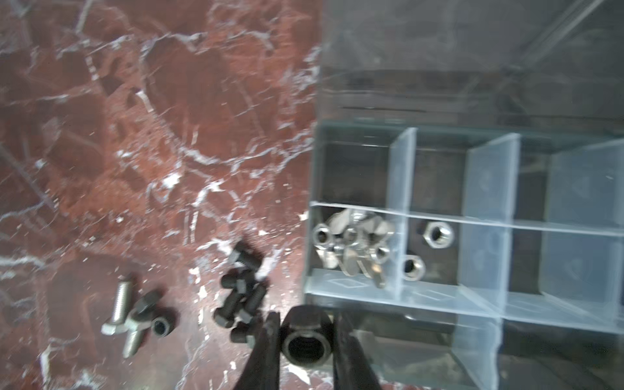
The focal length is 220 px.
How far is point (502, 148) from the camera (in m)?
0.170
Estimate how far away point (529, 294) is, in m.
0.206
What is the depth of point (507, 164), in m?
0.162
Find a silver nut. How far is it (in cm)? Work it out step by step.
Pixel: (438, 234)
Edge pixels: (423, 234), (454, 234)
Size in the image = 454 − 423 = 31 px
Real size ≈ 2.8 cm
Distance from the camera = focal length × real size / size in the image = 220 × 2.8 / 31 = 19.9 cm
